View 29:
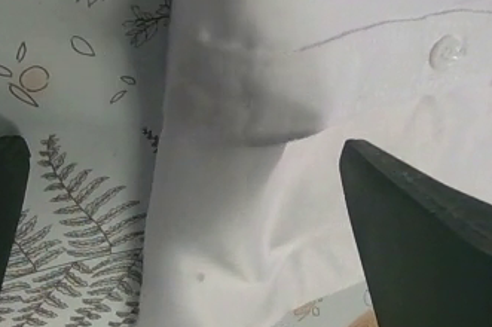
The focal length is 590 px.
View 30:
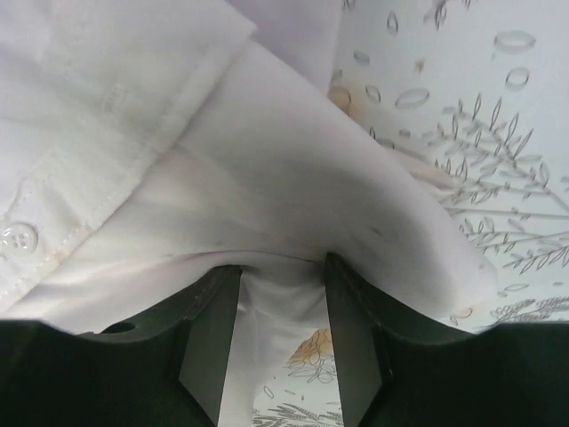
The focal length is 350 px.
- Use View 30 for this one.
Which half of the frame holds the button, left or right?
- Left.
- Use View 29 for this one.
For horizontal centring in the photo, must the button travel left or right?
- Left.
